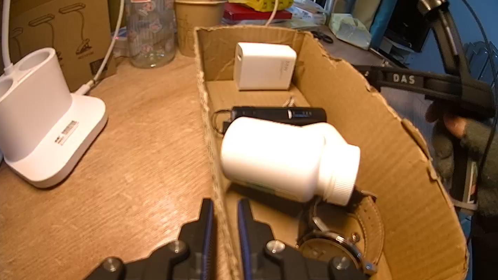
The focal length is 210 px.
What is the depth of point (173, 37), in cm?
23.9
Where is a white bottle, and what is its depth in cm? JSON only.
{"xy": [287, 161], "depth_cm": 10.4}
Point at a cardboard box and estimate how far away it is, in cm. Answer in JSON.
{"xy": [76, 30], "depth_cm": 16.2}
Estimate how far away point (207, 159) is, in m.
0.16
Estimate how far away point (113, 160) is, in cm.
15.2
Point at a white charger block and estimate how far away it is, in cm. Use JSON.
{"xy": [262, 66], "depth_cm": 19.2}
